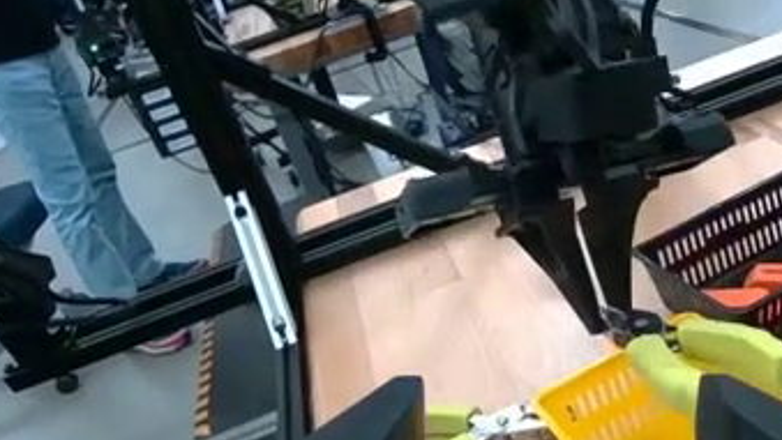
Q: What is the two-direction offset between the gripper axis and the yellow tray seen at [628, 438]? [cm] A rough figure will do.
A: 6 centimeters right, 18 centimeters down
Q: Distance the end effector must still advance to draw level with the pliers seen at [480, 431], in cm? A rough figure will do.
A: around 31 centimeters
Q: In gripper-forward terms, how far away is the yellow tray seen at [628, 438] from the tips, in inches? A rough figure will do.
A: around 11 inches
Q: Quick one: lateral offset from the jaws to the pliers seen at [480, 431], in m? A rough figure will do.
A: 0.02 meters left
